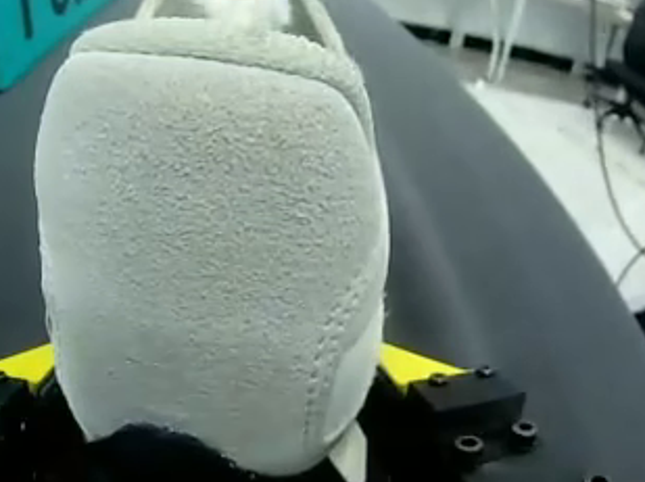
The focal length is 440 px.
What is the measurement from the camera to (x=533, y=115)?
2.40 metres

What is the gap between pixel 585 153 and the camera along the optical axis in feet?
7.20

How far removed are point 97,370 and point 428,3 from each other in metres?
3.38

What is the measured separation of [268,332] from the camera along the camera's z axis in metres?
0.07

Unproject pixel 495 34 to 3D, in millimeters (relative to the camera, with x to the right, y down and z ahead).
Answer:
(1266, -1337, 2646)

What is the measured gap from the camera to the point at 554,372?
167 millimetres

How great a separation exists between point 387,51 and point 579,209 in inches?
66.88

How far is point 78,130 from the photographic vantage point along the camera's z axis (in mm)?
55

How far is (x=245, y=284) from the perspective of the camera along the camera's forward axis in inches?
2.50

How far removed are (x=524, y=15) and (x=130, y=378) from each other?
12.385 ft

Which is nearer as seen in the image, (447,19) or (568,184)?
(568,184)

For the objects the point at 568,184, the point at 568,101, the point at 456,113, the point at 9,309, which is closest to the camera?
the point at 9,309

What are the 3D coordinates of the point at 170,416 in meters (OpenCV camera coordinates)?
(-0.024, 0.030, 0.067)

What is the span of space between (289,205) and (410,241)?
15.8 cm

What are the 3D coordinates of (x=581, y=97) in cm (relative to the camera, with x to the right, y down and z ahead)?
(215.5, -102.6, 298.8)

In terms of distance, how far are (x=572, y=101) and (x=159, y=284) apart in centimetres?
355.2

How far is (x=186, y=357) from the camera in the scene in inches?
2.54

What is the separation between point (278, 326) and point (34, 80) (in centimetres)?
33.0

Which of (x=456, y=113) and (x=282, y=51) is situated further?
(x=456, y=113)

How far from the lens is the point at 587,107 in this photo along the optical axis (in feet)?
9.33

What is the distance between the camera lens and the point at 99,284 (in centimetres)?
6.1

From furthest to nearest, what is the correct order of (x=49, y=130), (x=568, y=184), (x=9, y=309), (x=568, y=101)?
(x=568, y=101)
(x=568, y=184)
(x=9, y=309)
(x=49, y=130)

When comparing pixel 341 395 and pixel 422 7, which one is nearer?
pixel 341 395
